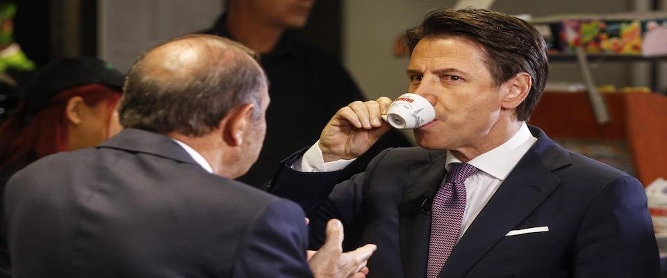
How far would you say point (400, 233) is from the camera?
4070 mm

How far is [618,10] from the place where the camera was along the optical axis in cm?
945

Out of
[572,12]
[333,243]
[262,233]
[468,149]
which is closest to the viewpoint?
[262,233]

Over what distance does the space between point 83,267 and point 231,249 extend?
0.78ft

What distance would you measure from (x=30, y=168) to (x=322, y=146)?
117 cm

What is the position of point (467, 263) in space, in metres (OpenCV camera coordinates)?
(0.27, 0.25, 3.76)

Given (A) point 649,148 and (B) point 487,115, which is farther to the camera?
(A) point 649,148

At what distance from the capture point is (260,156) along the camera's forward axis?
21.7 feet

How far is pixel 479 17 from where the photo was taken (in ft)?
12.8

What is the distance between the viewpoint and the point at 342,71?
699 cm

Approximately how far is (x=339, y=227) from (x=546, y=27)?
281 cm

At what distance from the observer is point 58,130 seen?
5.96 metres

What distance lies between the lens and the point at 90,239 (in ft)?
9.37

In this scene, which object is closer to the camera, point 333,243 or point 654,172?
point 333,243

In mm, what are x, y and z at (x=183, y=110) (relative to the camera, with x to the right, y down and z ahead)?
(-243, -46, 3002)

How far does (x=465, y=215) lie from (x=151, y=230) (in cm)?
126

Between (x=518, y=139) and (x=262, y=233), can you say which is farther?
(x=518, y=139)

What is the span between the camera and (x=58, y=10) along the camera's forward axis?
934 cm

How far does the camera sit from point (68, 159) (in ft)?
10.1

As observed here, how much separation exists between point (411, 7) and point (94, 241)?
794cm

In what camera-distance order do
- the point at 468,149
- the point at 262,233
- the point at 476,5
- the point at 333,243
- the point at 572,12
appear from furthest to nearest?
the point at 572,12 → the point at 476,5 → the point at 468,149 → the point at 333,243 → the point at 262,233

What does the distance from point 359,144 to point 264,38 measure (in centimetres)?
309

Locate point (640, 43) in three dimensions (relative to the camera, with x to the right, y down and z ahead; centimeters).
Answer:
(98, -30, 590)
